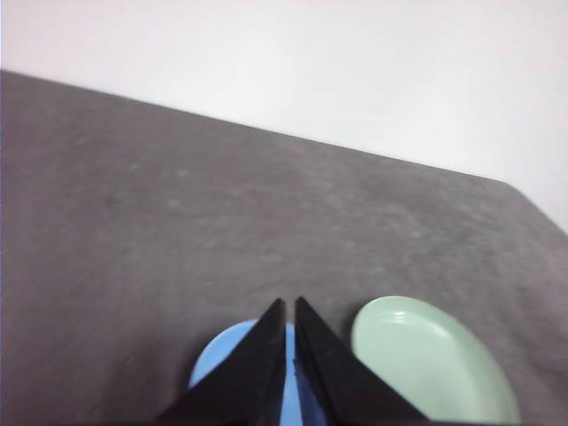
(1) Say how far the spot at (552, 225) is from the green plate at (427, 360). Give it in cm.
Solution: 76.2
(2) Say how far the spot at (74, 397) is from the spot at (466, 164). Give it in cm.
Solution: 98.6
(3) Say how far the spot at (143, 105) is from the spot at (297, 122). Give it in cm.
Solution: 29.2
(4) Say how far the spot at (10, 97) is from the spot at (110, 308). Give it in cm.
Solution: 38.4
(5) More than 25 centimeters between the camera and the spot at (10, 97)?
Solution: yes
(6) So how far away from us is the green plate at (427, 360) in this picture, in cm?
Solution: 47.9
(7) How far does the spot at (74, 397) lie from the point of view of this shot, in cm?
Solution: 30.7
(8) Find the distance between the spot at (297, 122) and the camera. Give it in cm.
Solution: 81.2
